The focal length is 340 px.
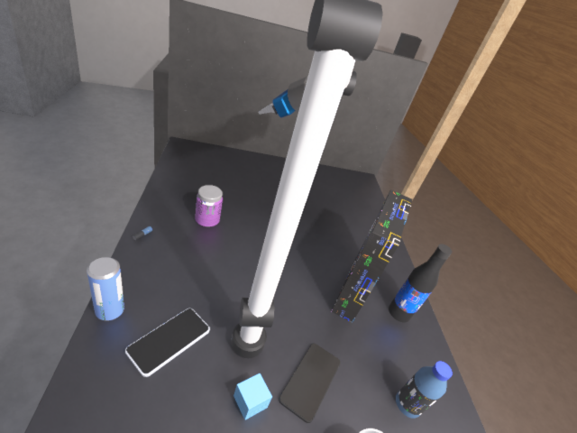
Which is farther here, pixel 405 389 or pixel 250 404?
pixel 405 389

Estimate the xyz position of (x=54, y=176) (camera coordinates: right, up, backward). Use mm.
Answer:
(-1515, 260, -2226)

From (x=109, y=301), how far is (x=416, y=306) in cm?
66.4

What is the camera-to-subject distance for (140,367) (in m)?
0.624

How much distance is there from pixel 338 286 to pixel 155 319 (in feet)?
1.472

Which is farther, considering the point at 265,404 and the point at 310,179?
the point at 265,404

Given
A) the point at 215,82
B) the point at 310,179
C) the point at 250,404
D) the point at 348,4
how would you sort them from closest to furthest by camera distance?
the point at 348,4
the point at 310,179
the point at 250,404
the point at 215,82

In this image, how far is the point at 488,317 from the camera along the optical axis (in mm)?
2154

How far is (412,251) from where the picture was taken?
2.492m

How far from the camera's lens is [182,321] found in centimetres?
71.2

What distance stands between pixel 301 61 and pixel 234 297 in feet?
2.605

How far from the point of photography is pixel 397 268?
39.69 inches

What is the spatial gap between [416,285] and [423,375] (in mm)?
209

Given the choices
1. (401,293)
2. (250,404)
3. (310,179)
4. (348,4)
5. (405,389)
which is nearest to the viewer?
(348,4)

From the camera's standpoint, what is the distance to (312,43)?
1.092ft

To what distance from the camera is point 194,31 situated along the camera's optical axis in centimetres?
106.7

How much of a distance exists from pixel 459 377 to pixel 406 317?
0.537 ft

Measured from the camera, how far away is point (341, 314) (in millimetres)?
820

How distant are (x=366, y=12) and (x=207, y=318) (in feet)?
2.090

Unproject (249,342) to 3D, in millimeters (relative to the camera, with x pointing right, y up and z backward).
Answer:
(-77, -248, -679)

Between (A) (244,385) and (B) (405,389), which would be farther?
(B) (405,389)

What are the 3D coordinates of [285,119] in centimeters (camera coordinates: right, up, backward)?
(-1.2, 35.6, -126.2)

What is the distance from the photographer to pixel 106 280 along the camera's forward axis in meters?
0.611
